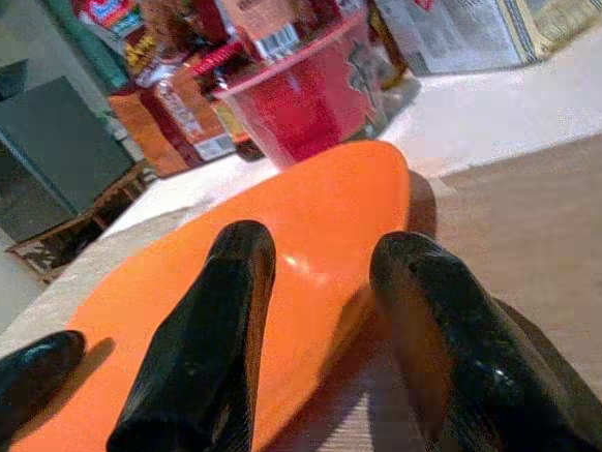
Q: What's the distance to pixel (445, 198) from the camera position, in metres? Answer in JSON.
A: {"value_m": 0.201}
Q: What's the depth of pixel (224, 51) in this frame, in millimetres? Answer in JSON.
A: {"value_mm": 377}
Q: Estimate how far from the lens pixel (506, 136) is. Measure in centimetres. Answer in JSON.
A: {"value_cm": 22.4}
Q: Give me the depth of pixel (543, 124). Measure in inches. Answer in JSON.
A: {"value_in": 8.5}
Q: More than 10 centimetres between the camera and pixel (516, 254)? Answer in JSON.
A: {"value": true}
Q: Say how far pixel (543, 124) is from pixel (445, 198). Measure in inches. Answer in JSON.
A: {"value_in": 2.7}
